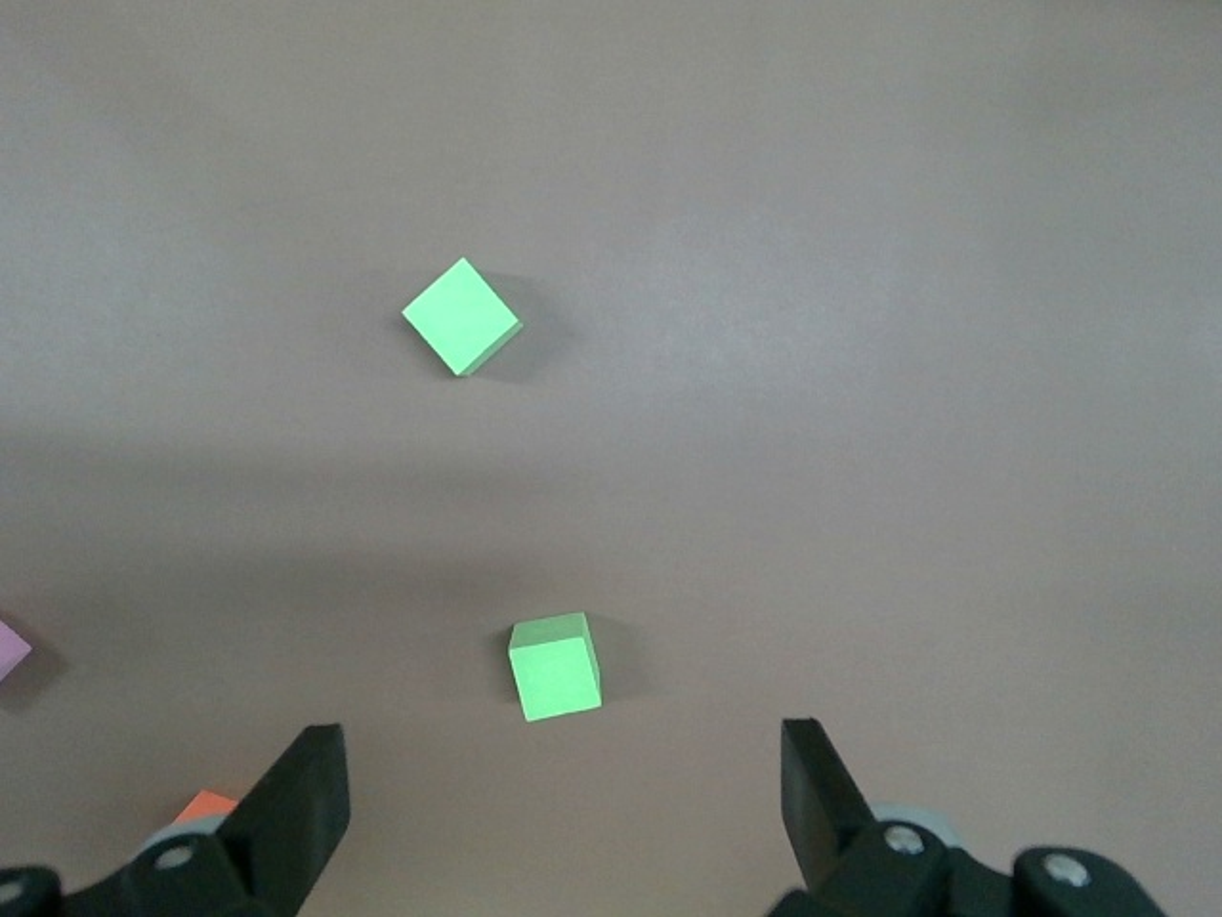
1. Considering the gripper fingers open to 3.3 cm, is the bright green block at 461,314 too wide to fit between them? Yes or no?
Yes
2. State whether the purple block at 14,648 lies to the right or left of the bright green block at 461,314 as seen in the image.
Left
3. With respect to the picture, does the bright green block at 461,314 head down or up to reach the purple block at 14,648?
Down
